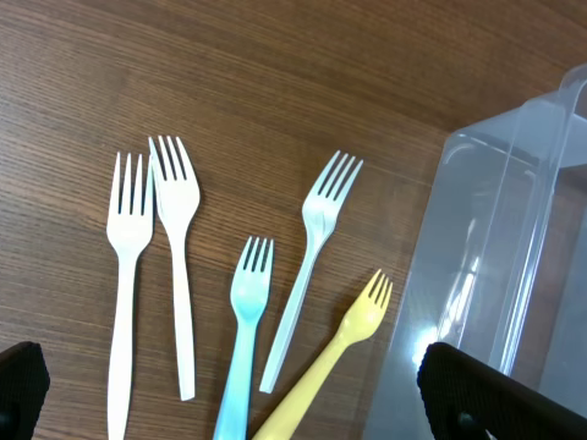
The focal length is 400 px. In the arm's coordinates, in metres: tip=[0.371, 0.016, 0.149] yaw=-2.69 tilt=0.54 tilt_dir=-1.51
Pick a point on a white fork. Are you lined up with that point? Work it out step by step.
White fork: at (131, 218)
Going straight down, the gripper lands at: (178, 284)
Offset right in the picture ~ -0.029 m
Offset up in the picture ~ 0.041 m
Picture right, in the arm's axes = (cos(yaw), sin(yaw)) = (cos(-2.69), sin(-2.69)) = (-0.900, -0.436)
Picture up, in the arm's axes = (-sin(yaw), cos(yaw)) = (0.436, -0.900)
Move = offset right * picture right + offset up * picture up = -0.029 * (-0.900, -0.436) + 0.041 * (0.436, -0.900) = (0.044, -0.024) m
New position = tip + move = (0.371, 0.016) + (0.044, -0.024) = (0.415, -0.008) m
Length of the move = sqrt(0.044**2 + (-0.024)**2) = 0.050 m
Lined up (within 0.02 m)? 0.050 >= 0.02, so no
